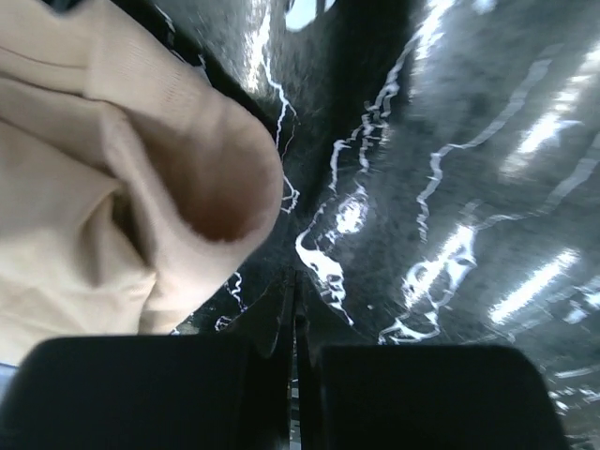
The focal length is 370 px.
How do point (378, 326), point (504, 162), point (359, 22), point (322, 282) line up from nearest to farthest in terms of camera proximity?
point (359, 22) → point (504, 162) → point (322, 282) → point (378, 326)

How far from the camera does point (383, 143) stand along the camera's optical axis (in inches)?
4.85

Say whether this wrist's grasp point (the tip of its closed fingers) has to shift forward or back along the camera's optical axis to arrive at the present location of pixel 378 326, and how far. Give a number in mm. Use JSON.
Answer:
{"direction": "forward", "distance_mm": 63}

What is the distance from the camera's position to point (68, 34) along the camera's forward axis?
0.102m

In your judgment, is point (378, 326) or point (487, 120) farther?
point (378, 326)

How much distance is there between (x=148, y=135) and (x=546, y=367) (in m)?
0.250

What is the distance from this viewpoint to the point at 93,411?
0.031 meters

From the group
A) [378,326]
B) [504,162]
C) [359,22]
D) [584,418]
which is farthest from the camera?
[584,418]

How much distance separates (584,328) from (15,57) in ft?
0.871

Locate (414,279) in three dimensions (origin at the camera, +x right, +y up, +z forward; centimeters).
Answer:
(5.4, -2.5, 17.5)

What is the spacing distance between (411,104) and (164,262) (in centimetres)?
10.0

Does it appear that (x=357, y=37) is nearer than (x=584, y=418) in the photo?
Yes

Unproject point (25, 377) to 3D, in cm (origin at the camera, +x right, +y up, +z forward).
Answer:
(-2.5, -1.3, 3.2)

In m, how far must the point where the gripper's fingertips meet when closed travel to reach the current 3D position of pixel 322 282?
0.041

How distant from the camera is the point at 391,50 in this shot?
0.101 meters

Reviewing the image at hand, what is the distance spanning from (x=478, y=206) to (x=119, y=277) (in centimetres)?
13.0

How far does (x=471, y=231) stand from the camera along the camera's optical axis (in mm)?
147

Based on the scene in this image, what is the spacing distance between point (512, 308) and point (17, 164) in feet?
0.706

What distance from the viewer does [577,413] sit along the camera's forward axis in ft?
0.863

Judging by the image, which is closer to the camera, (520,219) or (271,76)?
(271,76)

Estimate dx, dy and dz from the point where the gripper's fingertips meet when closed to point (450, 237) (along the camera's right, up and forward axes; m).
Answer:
(0.064, 0.015, 0.002)

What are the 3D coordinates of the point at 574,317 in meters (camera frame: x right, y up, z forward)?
(0.135, -0.044, 0.179)

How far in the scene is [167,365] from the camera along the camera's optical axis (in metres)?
0.033

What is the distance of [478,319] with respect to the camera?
0.630 feet

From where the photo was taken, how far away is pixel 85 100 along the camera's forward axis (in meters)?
0.117

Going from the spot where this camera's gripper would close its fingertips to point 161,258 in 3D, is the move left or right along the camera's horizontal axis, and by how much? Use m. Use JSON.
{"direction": "left", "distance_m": 0.048}

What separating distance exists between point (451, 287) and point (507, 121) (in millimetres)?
89
